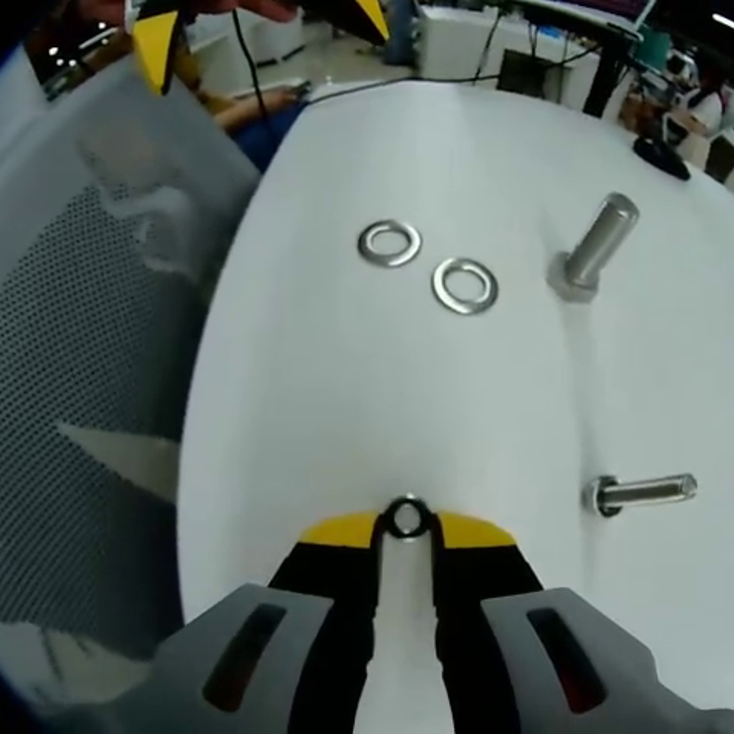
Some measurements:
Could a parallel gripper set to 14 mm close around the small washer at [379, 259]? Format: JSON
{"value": false}

